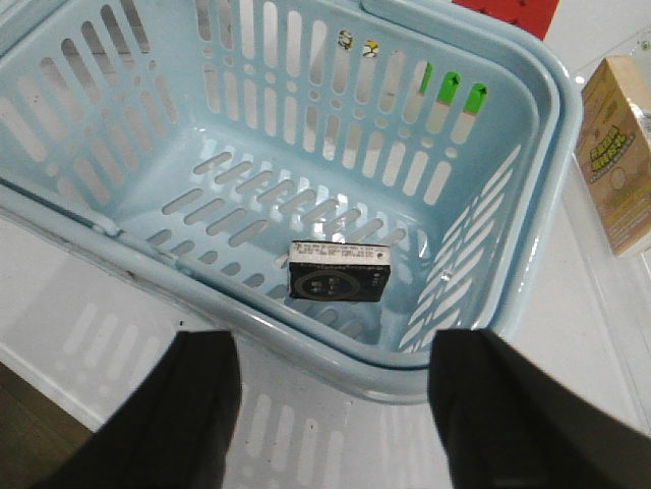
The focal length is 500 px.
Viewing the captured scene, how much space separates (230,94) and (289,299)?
0.597ft

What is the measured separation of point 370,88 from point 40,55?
0.21 meters

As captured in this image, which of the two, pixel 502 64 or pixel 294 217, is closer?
pixel 502 64

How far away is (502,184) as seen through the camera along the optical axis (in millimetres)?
291

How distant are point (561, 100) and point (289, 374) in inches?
10.18

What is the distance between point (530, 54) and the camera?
0.950ft

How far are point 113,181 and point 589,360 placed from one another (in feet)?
1.32

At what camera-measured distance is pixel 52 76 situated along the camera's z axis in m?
0.32

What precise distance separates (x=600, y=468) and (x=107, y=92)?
0.37 m

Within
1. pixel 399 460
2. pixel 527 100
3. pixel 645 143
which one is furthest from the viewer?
pixel 645 143

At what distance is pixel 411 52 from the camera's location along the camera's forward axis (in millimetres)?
319

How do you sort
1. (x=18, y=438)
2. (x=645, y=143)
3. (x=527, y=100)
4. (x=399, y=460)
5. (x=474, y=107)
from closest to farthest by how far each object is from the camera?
(x=527, y=100), (x=474, y=107), (x=399, y=460), (x=645, y=143), (x=18, y=438)

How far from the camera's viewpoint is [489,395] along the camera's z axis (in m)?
0.09

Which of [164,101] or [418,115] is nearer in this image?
[418,115]

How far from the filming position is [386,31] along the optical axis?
0.32 m

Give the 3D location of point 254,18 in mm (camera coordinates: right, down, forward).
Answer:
(-47, -150, 355)

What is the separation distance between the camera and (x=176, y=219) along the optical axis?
424mm

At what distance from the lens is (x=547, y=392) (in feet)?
0.28

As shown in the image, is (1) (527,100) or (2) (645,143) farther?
(2) (645,143)

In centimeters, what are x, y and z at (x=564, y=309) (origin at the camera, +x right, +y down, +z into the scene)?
(19.9, 6.3, 41.5)

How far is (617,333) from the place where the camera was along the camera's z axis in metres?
0.41

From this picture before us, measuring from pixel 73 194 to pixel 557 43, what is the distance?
0.53 meters

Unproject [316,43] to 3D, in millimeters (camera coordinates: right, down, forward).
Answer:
(-4, -133, 355)
